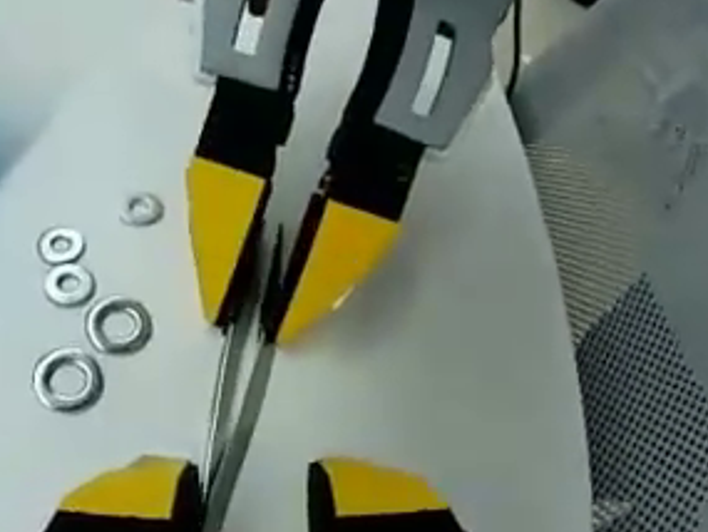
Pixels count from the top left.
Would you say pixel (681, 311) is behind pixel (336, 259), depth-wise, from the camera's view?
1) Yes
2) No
1
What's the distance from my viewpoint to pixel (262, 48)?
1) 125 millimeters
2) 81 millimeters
1
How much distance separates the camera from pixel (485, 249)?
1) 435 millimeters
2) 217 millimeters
2
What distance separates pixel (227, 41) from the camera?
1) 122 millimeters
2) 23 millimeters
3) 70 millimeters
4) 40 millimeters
1
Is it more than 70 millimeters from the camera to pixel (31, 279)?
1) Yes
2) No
1
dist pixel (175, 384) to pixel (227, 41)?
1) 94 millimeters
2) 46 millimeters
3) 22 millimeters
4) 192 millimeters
1
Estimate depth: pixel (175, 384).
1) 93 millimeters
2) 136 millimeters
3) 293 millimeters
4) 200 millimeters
2
